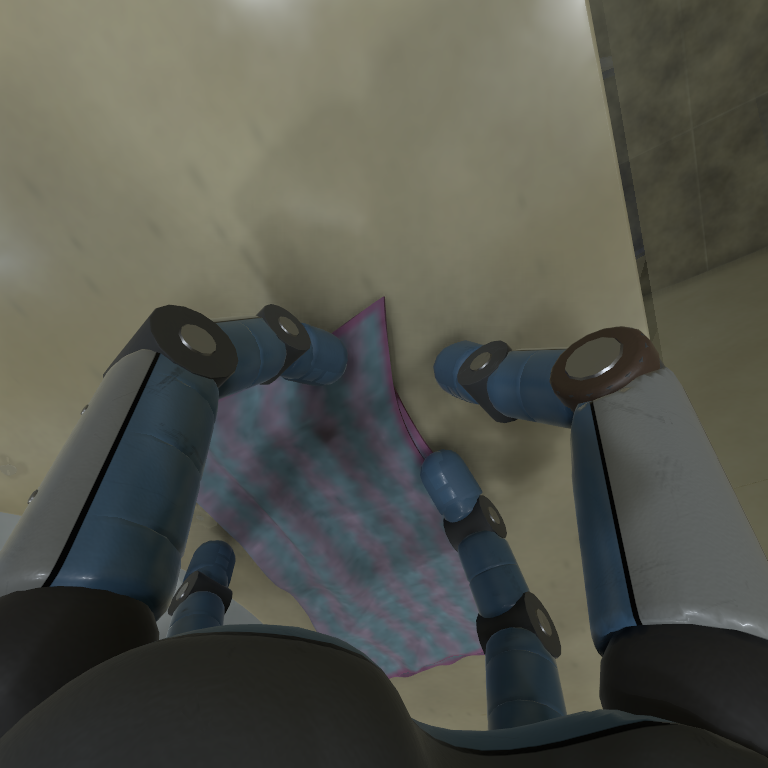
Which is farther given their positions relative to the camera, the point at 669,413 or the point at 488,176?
the point at 488,176

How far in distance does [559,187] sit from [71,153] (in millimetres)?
167

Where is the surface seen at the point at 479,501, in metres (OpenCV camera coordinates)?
(0.041, 0.050, 0.166)

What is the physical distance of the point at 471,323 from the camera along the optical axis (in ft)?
0.517

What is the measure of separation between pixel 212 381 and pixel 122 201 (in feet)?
0.333

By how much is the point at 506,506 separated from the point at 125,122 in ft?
0.742

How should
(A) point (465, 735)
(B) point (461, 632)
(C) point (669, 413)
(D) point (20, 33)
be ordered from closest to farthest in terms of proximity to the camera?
(A) point (465, 735) < (C) point (669, 413) < (D) point (20, 33) < (B) point (461, 632)

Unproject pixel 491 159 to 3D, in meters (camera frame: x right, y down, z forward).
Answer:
(0.036, -0.075, 0.130)

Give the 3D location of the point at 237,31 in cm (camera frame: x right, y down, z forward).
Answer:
(-4.4, -10.5, 11.6)

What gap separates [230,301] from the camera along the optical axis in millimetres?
157

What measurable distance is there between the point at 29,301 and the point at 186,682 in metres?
0.194

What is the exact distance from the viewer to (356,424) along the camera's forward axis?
178mm

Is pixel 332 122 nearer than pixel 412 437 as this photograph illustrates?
Yes

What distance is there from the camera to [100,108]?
0.126m

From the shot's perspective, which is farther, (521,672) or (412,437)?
(412,437)

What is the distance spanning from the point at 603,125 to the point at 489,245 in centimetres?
4.8

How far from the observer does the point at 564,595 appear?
240 millimetres

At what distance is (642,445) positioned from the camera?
6.5 centimetres

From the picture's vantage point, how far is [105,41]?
118 millimetres

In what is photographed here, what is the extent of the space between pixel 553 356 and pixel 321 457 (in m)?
0.124

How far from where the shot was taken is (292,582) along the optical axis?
0.750ft

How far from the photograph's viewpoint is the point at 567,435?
182mm

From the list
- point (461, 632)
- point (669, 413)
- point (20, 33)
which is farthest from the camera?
point (461, 632)
